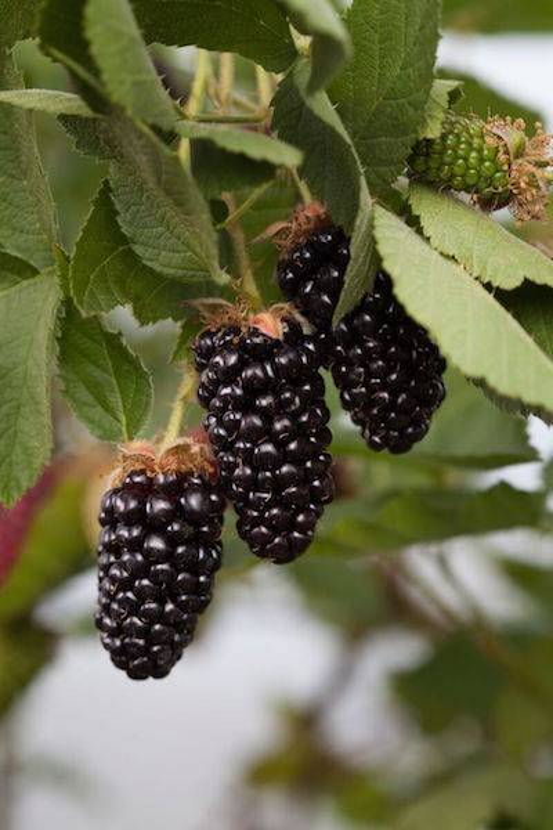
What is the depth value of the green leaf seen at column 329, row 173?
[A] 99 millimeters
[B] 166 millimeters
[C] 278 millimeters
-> [C] 278 millimeters
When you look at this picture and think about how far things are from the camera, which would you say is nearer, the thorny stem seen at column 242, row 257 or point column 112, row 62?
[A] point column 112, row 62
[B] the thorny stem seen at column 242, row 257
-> [A] point column 112, row 62
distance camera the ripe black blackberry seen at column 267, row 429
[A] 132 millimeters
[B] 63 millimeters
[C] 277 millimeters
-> [C] 277 millimeters
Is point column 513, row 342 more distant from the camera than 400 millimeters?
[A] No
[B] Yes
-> [A] No
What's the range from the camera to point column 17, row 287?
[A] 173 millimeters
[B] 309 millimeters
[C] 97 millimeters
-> [B] 309 millimeters
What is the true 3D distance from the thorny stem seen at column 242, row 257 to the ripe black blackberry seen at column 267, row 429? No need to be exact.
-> 32 millimeters
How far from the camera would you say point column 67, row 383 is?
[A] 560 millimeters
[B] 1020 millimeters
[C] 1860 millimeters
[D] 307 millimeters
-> [D] 307 millimeters
